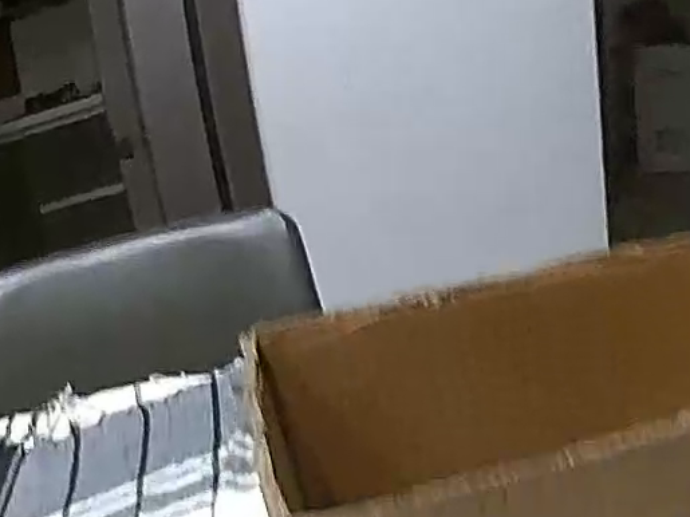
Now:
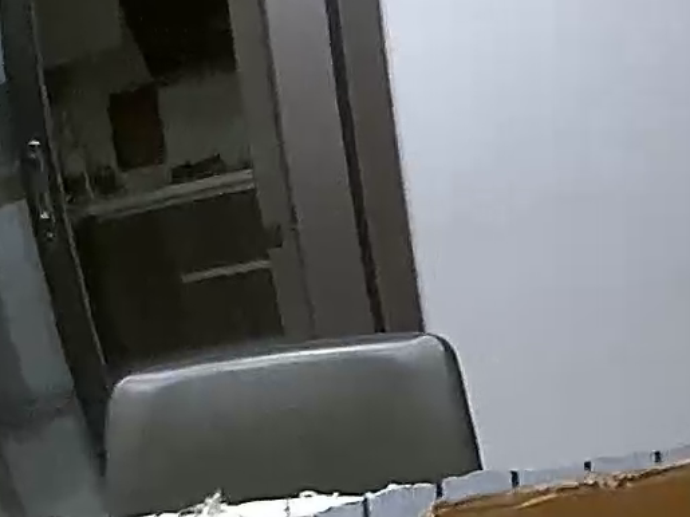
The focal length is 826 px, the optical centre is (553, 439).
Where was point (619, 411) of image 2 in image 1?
hidden
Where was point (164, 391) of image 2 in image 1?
[12, 295]
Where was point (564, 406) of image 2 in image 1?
hidden
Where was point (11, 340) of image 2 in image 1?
out of view
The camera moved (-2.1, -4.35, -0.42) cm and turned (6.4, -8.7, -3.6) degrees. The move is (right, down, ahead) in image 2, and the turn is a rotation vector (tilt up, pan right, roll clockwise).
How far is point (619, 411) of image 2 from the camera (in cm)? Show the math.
Match in image 1: hidden, so can't triangulate
Depth: about 156.8 cm
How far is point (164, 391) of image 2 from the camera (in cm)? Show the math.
Match in image 1: (12, 295)
Lens distortion: too large to triangulate
Depth: about 74.5 cm
